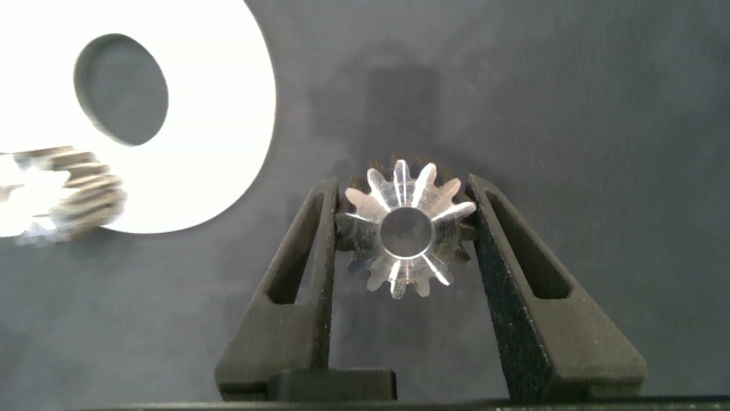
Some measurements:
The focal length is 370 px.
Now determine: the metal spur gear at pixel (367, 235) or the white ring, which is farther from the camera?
white ring
